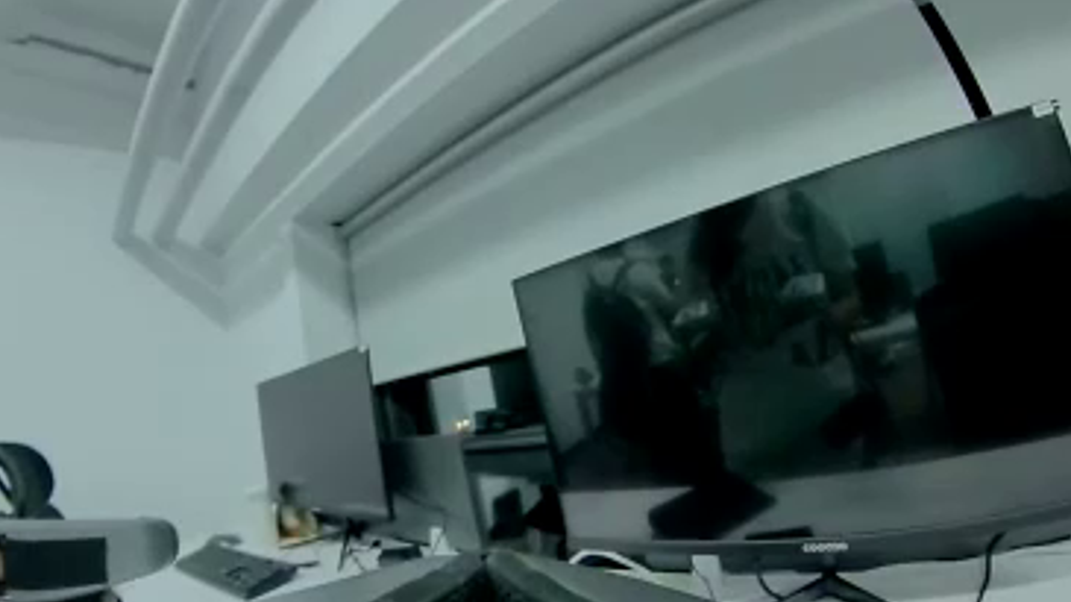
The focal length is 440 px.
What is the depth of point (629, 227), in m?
0.893
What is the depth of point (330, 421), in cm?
96.1
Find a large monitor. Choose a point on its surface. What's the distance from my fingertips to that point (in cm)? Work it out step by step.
Where the fingertips would meet: pixel (450, 548), depth ≈ 10.7 cm
Large monitor: pixel (318, 415), depth ≈ 99.6 cm
Forward = object depth - fingertip depth = 99.6 - 10.7 = 88.9 cm
Right of the fingertips ≈ -36.7 cm
Down from the fingertips ≈ 12.4 cm
Straight-line distance = sqrt(forward^2 + right^2 + down^2) = sqrt(88.9^2 + (-36.7)^2 + 12.4^2) = 97.0 cm
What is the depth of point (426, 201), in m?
1.292
